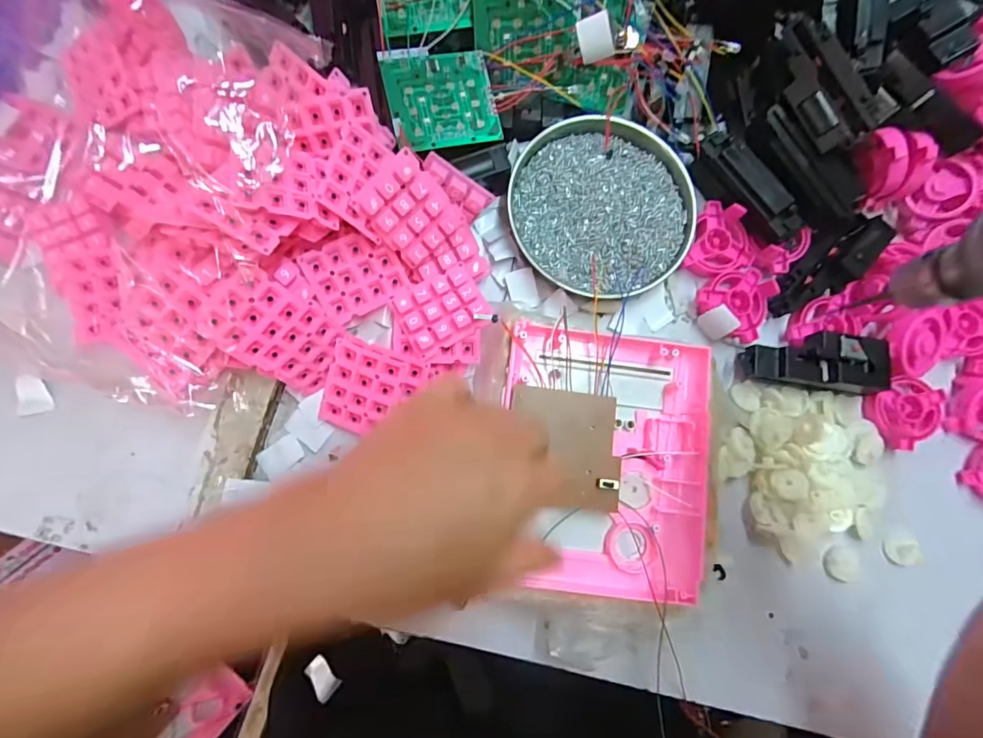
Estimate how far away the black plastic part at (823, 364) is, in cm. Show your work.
Endpoints: (738, 354), (891, 372)
Actual size: about 11.2 cm
Size in pixels = sqrt((891 - 738)^2 + (372 - 354)^2) = 154 px
Focal length: about 460 px
Distance = focal length * actual size / size in pixels = 460 * 11.2 / 154 = 33.5 cm
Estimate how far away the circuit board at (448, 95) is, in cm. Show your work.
Endpoints: (386, 100), (494, 100)
Actual size: about 7.3 cm
Size in pixels = 494 - 386 = 108 px
Distance = focal length * actual size / size in pixels = 460 * 7.3 / 108 = 31.1 cm
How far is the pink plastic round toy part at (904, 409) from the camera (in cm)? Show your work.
Endpoints: (880, 435), (943, 391)
Actual size: about 5.7 cm
Size in pixels = sqrt((943 - 880)^2 + (435 - 391)^2) = 77 px
Distance = focal length * actual size / size in pixels = 460 * 5.7 / 77 = 34.1 cm
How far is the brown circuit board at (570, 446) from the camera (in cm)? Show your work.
Endpoints: (566, 390), (567, 508)
Actual size: about 7.5 cm
Size in pixels = sqrt((567 - 566)^2 + (508 - 390)^2) = 118 px
Distance = focal length * actual size / size in pixels = 460 * 7.5 / 118 = 29.2 cm
